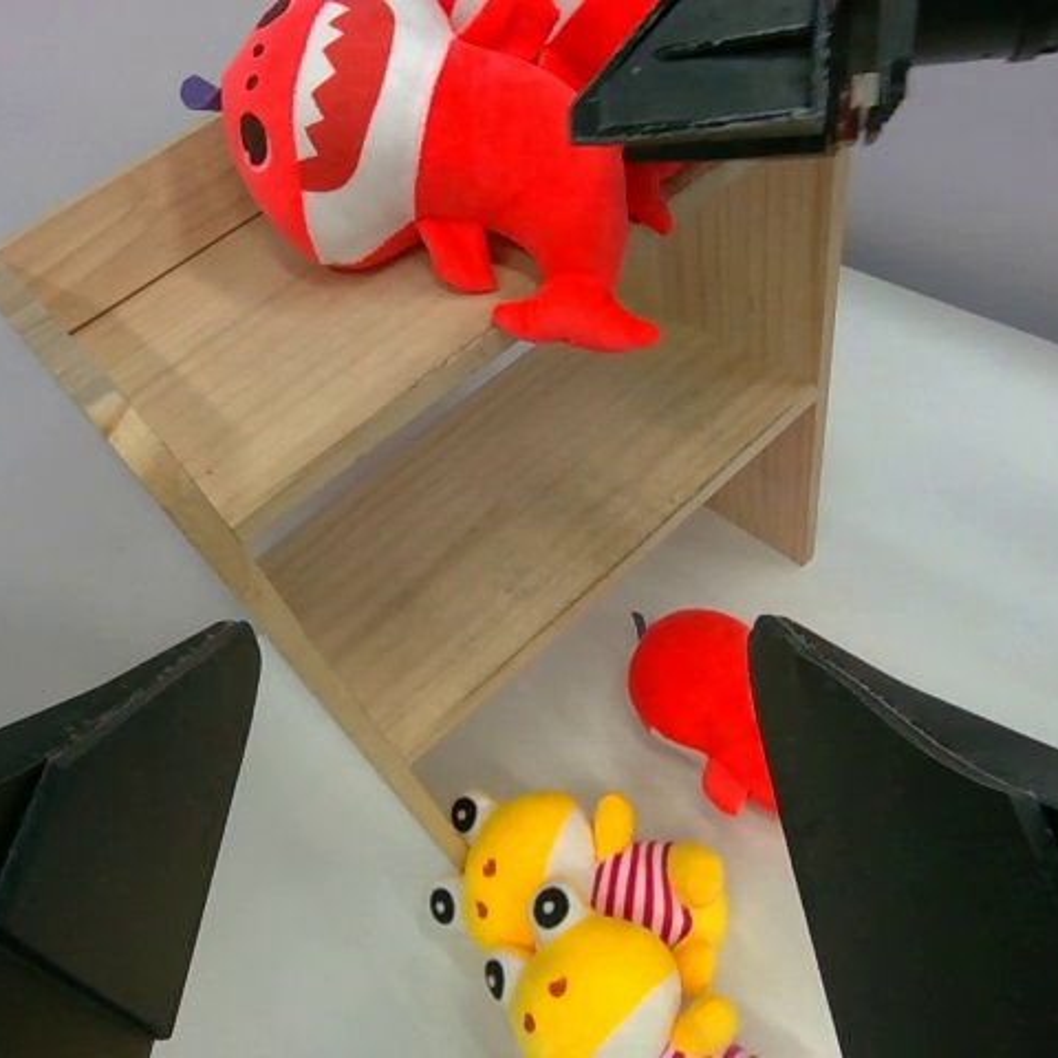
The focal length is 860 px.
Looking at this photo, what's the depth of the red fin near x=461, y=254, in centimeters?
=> It's 37.0 centimeters away.
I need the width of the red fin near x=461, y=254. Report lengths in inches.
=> I'd put it at 1.0 inches.
